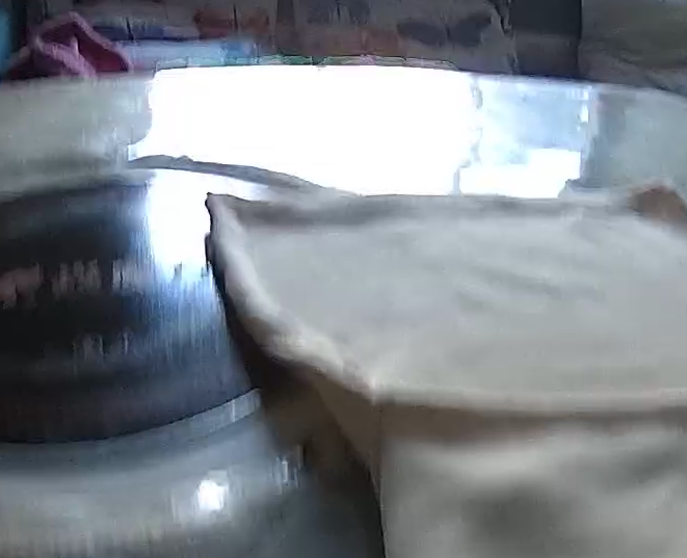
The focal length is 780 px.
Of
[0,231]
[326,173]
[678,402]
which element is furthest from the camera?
[326,173]

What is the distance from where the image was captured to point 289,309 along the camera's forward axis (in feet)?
1.046

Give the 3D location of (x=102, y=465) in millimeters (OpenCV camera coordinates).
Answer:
(-80, 58, 241)

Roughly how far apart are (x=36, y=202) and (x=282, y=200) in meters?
0.139

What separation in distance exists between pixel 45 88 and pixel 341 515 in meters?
0.497

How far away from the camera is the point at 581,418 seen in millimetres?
241

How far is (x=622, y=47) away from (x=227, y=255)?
2154 millimetres

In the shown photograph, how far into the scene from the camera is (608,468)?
0.223 metres

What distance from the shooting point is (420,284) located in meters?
0.342

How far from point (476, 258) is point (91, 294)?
0.585ft

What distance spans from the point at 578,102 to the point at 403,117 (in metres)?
0.208

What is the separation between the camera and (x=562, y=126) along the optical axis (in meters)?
0.607

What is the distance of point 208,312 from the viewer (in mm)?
324

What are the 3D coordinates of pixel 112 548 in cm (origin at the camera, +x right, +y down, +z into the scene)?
(-6.9, 7.5, 21.0)

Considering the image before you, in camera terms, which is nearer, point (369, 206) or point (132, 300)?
point (132, 300)

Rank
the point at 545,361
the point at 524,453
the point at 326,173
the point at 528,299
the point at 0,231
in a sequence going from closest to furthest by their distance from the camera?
the point at 524,453, the point at 545,361, the point at 528,299, the point at 0,231, the point at 326,173

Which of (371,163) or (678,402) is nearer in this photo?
(678,402)

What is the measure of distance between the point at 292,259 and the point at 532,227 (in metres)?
0.133

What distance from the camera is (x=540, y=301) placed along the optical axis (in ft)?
1.100

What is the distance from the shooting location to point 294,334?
0.296 m

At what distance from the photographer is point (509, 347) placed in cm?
30.1

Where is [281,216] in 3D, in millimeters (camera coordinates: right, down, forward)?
(-32, -32, 394)
